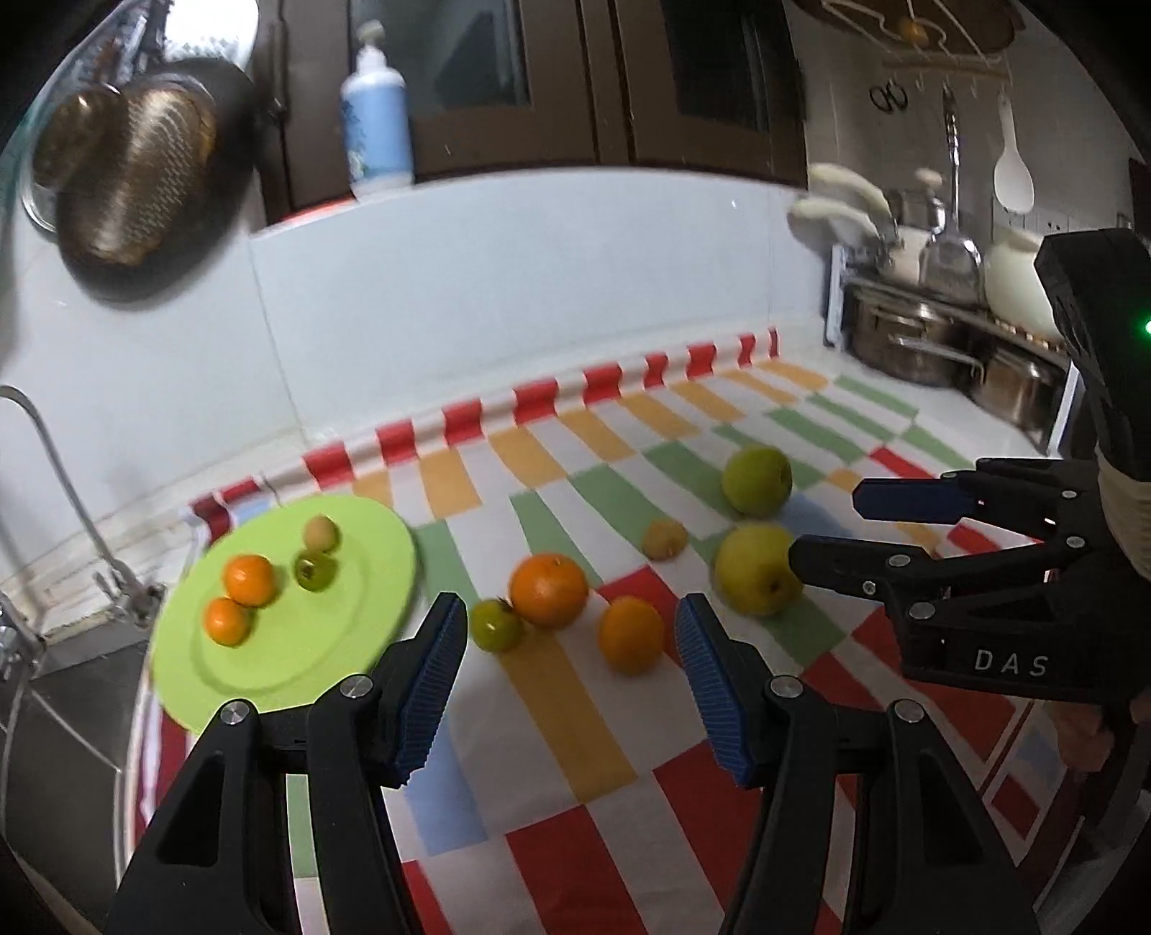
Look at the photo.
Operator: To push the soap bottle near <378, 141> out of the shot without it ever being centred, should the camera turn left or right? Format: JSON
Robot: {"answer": "right"}
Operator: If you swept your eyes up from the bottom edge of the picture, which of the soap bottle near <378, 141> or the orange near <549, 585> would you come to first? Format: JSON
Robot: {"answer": "the orange"}
